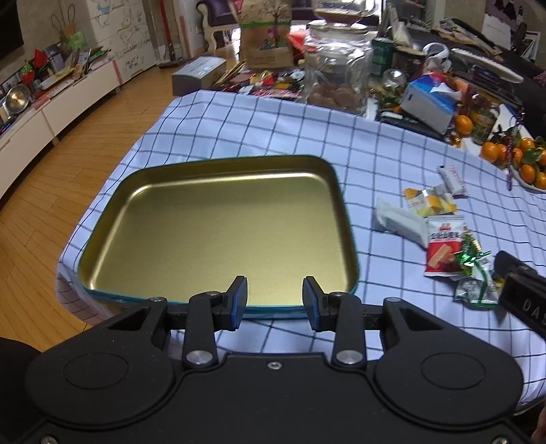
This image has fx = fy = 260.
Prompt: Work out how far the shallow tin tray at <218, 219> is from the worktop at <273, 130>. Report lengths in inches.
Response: 6.8 inches

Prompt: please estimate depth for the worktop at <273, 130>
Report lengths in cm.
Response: 38.6 centimetres

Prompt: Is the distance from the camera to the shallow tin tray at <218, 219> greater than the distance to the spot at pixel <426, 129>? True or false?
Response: false

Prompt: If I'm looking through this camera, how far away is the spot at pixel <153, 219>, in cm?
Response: 31.6 centimetres

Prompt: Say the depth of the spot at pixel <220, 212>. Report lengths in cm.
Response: 31.9 centimetres

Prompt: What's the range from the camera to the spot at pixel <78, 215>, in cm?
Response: 76.3 centimetres

